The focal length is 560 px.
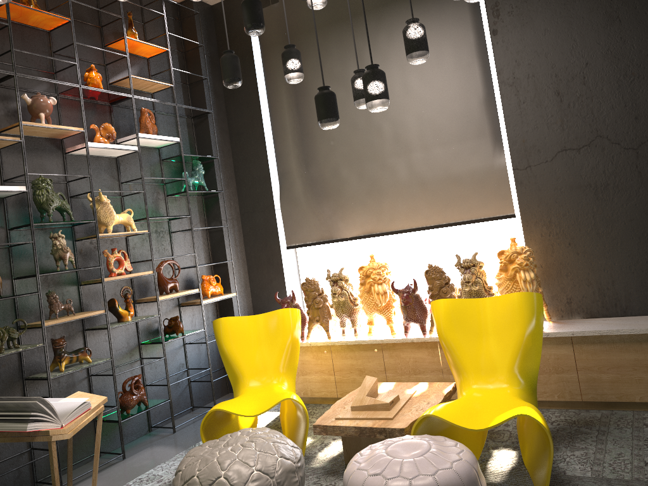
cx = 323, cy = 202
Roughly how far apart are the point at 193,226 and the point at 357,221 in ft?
5.21

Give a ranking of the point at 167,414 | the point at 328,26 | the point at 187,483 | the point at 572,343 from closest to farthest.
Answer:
1. the point at 187,483
2. the point at 572,343
3. the point at 167,414
4. the point at 328,26

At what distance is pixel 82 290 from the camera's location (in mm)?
4224

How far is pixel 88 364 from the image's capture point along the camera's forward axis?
391 cm

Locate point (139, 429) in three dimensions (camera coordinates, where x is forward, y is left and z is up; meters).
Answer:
(4.47, 1.47, -1.82)

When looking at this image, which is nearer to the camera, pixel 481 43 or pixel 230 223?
pixel 481 43

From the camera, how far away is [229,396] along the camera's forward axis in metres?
5.33

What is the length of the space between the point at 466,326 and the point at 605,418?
1.09 metres

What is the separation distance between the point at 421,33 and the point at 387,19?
210 cm

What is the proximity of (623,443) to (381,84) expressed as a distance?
2358mm

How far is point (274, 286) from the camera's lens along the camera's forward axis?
5541 millimetres

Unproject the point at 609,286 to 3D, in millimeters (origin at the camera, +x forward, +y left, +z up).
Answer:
(3897, -1989, -584)

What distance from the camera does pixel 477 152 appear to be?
179 inches

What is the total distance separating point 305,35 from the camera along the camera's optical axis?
5.29 m

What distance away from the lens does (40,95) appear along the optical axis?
3.96 m

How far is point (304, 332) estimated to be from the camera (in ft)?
15.3

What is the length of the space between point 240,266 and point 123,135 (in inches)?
67.0

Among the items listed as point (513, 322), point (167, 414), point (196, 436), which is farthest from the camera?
point (167, 414)

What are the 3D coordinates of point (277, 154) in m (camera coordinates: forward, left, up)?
(5.51, 0.46, 0.47)

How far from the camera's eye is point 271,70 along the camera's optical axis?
552cm

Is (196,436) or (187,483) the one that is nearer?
(187,483)

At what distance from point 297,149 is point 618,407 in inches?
132

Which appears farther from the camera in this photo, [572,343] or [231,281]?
[231,281]
